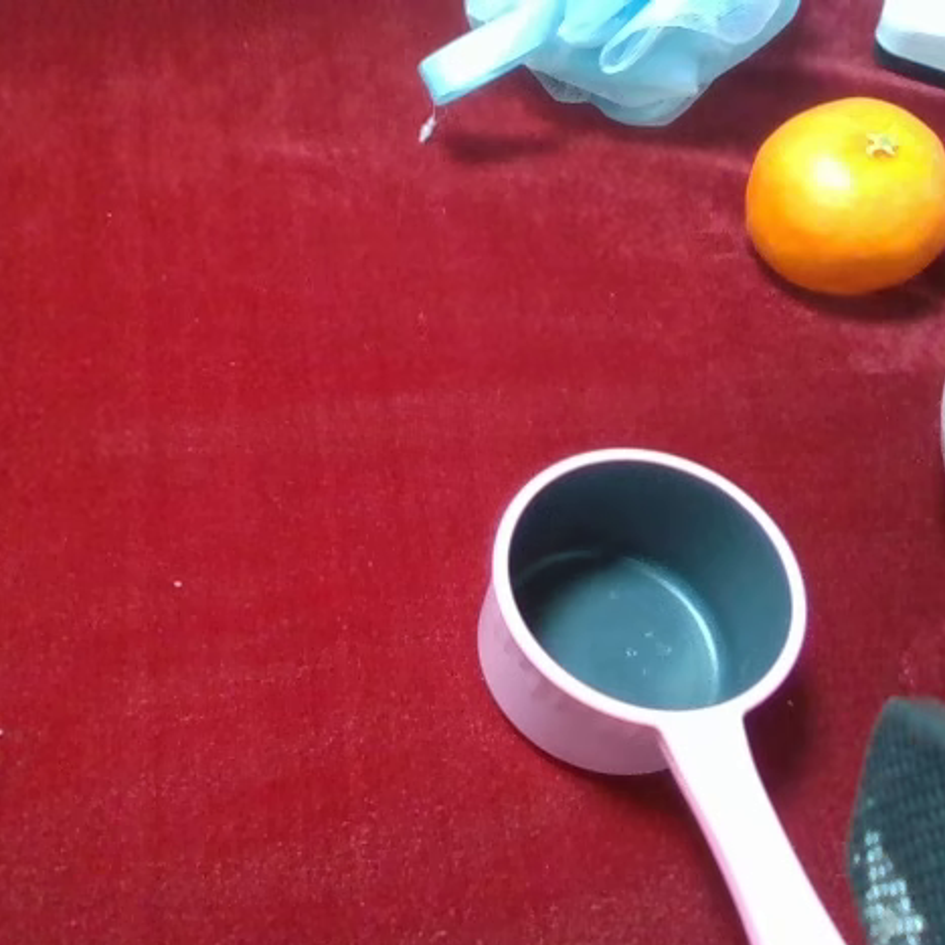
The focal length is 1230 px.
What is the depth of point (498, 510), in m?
0.425
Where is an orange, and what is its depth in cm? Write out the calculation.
Location: (846, 193)
Opposite edges: (846, 100), (846, 294)
Span in the image = 294 − 100 = 194 px
Actual span ≈ 7.5 cm
Distance = focal length × actual span ÷ span in the image = 1230 × 7.5 ÷ 194 = 47.6 cm
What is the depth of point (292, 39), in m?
0.552
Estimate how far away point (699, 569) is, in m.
0.395
